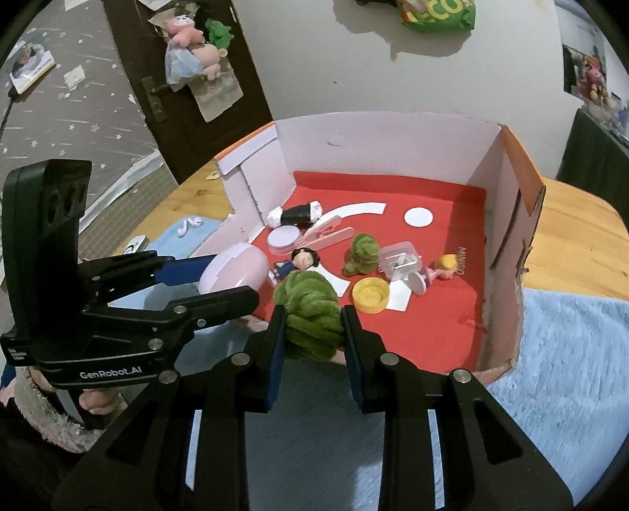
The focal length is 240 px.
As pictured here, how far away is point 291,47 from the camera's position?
40.57 inches

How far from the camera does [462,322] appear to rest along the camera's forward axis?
0.503 feet

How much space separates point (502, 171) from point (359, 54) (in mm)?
1177

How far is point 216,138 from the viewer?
120.9cm

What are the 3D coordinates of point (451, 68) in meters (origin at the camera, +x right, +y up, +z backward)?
(0.639, 0.836, -0.740)

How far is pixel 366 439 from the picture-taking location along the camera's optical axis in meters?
0.12

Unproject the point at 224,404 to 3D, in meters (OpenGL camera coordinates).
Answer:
(-0.025, -0.044, -0.056)

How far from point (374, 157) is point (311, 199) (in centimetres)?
10.3

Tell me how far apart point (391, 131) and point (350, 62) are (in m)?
1.14

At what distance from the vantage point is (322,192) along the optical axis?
0.33 metres

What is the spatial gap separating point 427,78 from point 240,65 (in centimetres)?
109.5

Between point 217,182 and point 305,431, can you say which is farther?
point 217,182

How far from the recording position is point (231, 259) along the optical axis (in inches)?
6.01

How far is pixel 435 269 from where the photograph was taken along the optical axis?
187mm

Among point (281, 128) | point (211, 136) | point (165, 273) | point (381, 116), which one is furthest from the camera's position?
point (211, 136)

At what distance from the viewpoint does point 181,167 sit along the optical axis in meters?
1.07

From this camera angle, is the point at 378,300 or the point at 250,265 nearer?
the point at 250,265

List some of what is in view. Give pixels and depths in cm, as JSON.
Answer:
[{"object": "case", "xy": [232, 271], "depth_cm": 14.6}]
